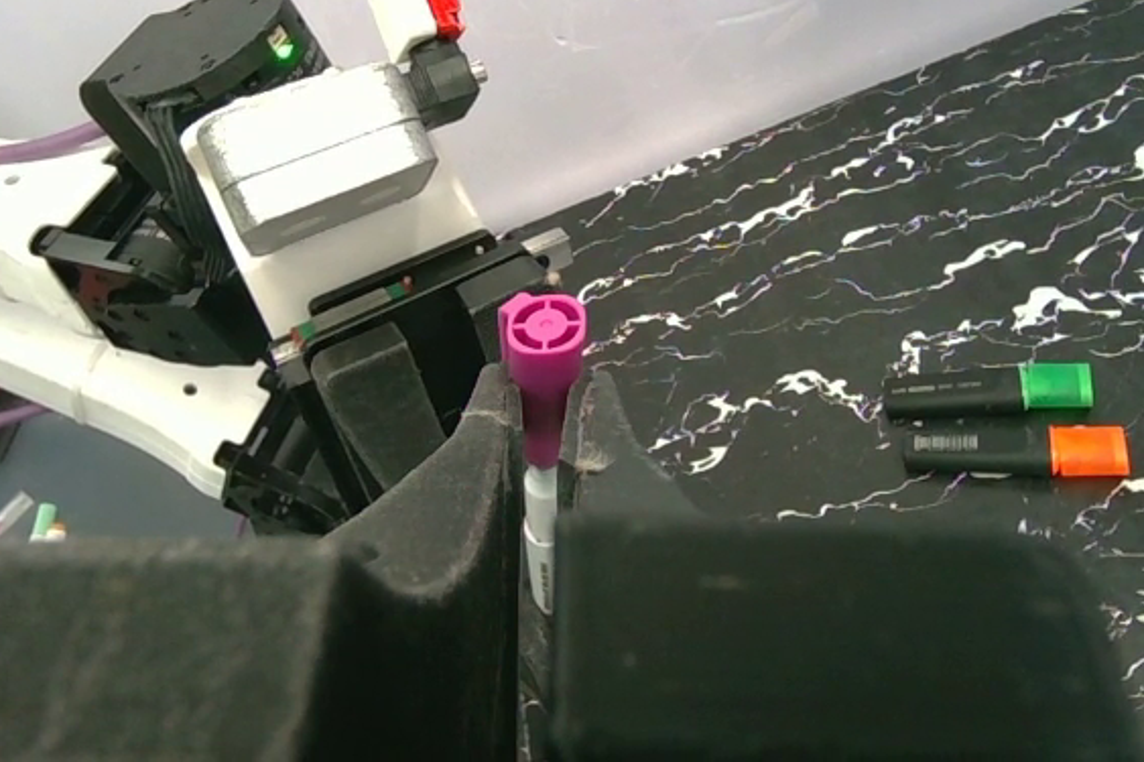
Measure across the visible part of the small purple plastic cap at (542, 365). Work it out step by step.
Real size ≈ 2.5 cm
Endpoints: (542, 295), (542, 466)
Apparent size = 466 - 295 = 171 px
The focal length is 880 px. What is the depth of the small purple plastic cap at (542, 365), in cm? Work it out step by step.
Distance from the camera = focal length · real size / apparent size = 880 · 2.5 / 171 = 12.9 cm
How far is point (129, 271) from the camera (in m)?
0.299
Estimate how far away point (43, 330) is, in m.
0.430
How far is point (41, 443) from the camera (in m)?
0.751
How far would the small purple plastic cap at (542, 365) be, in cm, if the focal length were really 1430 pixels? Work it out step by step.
Distance from the camera = focal length · real size / apparent size = 1430 · 2.5 / 171 = 20.9 cm
